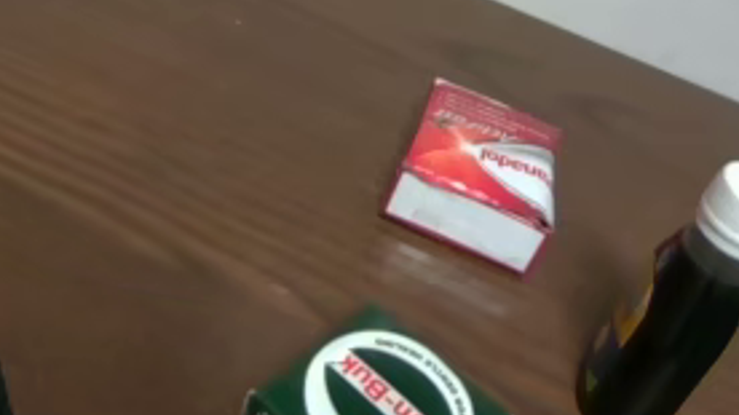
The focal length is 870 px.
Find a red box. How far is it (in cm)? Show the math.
Pixel: (477, 178)
Edges: (411, 147), (552, 205)
Apparent span = √((552 - 411)² + (205 - 147)²) = 152 px
Real span ≈ 6.5 cm
Depth = focal length × real span / apparent span = 870 × 6.5 / 152 = 37.2 cm
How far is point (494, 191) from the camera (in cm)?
36.8
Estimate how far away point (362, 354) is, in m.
0.28
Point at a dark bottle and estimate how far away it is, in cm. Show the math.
Pixel: (654, 349)
Edges: (652, 279), (733, 336)
Apparent span = √((733 - 652)² + (336 - 279)²) = 99 px
Real span ≈ 3.3 cm
Depth = focal length × real span / apparent span = 870 × 3.3 / 99 = 29.0 cm
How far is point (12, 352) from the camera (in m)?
0.27
